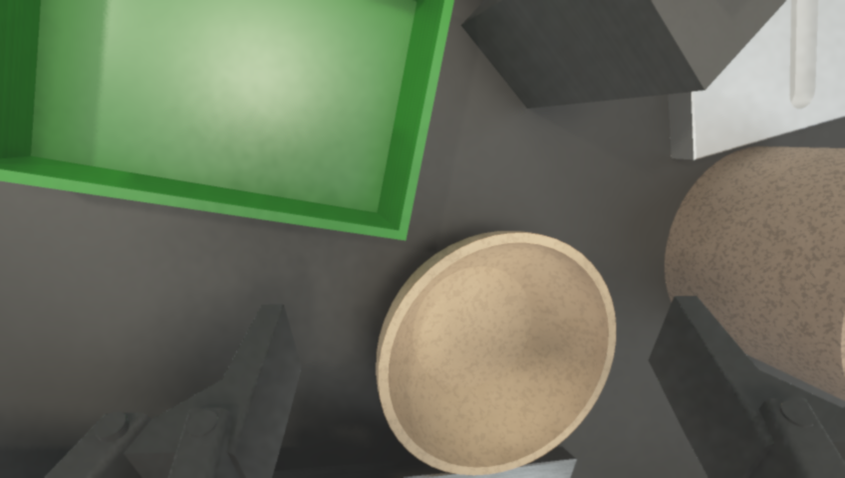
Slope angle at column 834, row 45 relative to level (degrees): 0 degrees
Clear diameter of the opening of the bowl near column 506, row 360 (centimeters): 7.9 centimetres
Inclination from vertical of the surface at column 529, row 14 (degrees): 0 degrees
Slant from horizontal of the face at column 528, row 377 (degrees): 45 degrees
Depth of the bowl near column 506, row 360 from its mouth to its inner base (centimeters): 2.6 centimetres
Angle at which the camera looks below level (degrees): 69 degrees
